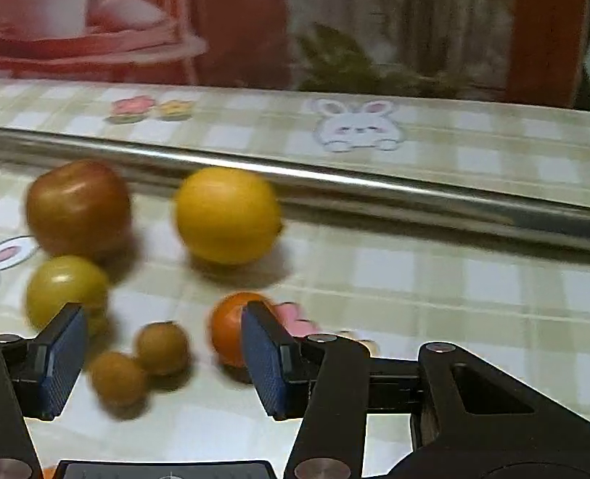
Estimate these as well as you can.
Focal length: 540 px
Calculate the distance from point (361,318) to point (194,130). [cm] Around 22.8 centimeters, point to point.
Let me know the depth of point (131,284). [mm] 308 millimeters from the camera.
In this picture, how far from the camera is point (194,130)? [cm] That's 43.4 centimeters.
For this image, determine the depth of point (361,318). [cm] 29.0 centimeters.
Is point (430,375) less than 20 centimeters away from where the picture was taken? Yes.
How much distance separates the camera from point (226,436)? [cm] Estimated at 23.9 centimeters.
